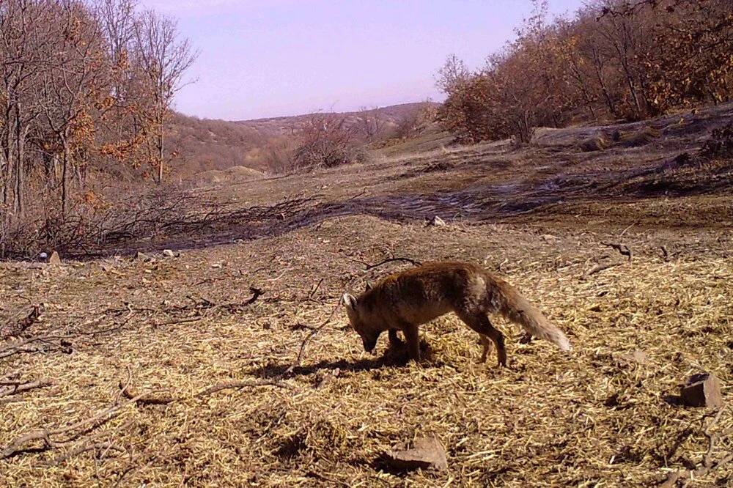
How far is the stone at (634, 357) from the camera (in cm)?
537.5
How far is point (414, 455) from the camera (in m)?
4.312
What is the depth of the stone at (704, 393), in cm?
452.0
